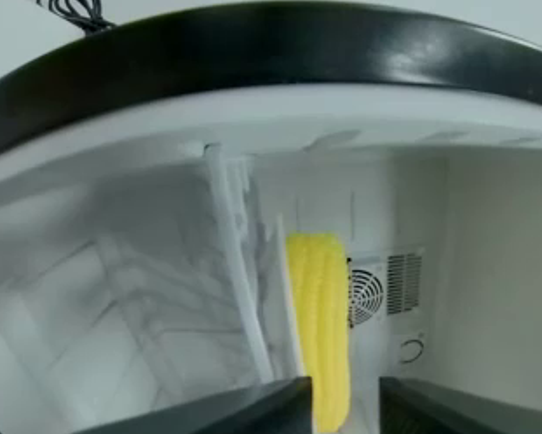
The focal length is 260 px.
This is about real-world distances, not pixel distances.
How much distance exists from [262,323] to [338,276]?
0.198 ft

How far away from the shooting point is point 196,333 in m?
0.319

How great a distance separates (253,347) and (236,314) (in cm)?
20.4

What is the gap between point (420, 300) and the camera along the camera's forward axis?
303 mm

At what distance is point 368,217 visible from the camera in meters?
0.279

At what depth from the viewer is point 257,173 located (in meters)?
0.276

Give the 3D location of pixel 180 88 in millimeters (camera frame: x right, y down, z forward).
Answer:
(-22, -30, 61)

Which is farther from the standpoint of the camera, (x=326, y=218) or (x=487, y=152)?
(x=326, y=218)

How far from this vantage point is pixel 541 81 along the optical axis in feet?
0.171

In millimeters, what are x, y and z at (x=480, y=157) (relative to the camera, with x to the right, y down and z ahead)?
(200, -66, 204)

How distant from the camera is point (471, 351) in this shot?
23.4 centimetres

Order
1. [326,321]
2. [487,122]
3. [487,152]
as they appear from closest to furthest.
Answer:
1. [487,122]
2. [326,321]
3. [487,152]

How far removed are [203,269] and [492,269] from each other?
316 mm

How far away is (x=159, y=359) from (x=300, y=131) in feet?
1.118

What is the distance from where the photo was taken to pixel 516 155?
0.514ft

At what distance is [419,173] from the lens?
26.4 cm

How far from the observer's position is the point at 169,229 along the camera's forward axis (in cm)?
28.8

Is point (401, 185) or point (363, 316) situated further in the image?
point (363, 316)

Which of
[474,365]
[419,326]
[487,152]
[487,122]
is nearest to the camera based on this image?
[487,122]

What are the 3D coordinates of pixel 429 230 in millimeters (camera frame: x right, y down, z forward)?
(190, 14, 279)

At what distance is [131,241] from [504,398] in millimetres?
450

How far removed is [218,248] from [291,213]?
0.087 meters

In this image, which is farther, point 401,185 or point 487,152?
point 401,185
